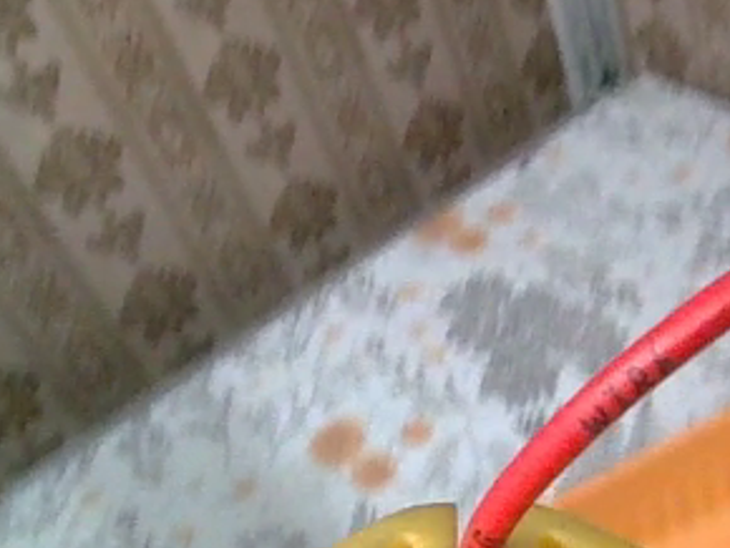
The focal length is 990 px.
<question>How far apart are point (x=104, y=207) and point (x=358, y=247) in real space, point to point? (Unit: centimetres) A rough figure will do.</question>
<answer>24 cm</answer>
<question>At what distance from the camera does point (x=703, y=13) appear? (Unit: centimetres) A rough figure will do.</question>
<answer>Roughly 79 cm.</answer>
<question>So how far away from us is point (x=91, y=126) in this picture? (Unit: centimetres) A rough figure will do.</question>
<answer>Somewhere near 73 cm.</answer>
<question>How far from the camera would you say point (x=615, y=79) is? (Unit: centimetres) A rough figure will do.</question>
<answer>The camera is 93 cm from point (x=615, y=79).</answer>
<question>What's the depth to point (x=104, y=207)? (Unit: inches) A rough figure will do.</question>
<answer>30 in or so.</answer>
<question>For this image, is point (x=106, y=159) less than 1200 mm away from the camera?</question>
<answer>yes</answer>
